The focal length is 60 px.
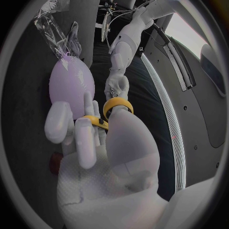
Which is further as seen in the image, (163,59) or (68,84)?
(163,59)

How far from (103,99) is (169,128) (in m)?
1.43

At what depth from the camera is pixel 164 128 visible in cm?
103.7

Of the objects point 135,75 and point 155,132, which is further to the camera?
point 135,75

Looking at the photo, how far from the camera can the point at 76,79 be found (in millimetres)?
137

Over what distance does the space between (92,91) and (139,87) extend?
1.31 metres

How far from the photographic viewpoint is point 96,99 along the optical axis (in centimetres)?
86.2

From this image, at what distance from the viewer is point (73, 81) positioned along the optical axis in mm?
132

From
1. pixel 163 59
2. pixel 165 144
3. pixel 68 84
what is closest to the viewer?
pixel 68 84

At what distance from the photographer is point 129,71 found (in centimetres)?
140.1

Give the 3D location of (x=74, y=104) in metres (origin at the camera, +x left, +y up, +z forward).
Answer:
(0.101, 0.021, 0.151)

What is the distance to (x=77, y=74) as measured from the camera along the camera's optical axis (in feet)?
0.45

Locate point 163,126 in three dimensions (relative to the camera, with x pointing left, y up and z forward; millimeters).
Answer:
(-1037, -202, 1052)

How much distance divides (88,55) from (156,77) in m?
1.82

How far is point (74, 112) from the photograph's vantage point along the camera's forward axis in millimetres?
164

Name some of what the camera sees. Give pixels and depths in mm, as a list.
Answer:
- balloon [69, 85]: 129 mm

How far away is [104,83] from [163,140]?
1.33 m

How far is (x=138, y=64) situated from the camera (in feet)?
5.88
